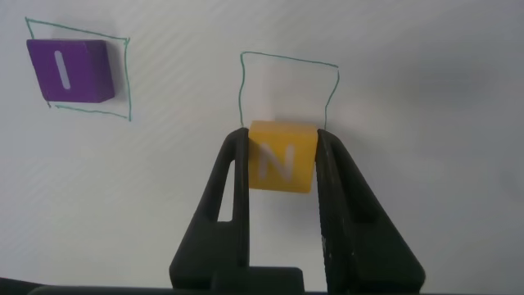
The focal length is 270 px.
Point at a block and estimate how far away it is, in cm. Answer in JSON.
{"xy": [70, 61], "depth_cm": 12.4}
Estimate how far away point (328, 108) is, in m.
0.143
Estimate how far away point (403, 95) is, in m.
0.138
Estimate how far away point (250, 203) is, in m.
0.171
